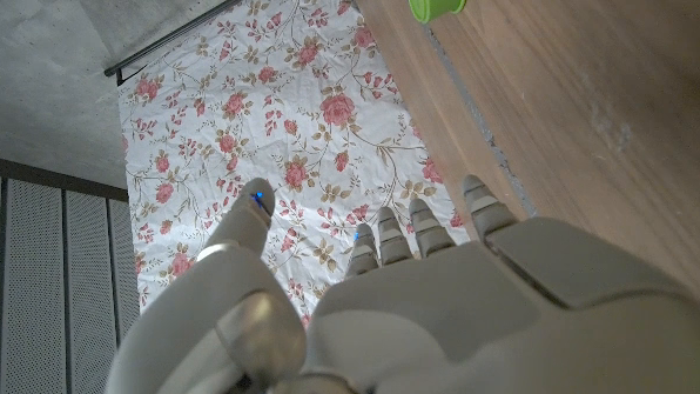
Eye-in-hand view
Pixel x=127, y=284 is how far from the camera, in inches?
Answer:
50.6 inches
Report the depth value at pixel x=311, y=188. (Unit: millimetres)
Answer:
603 millimetres
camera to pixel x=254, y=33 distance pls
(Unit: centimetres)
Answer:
74.5 centimetres
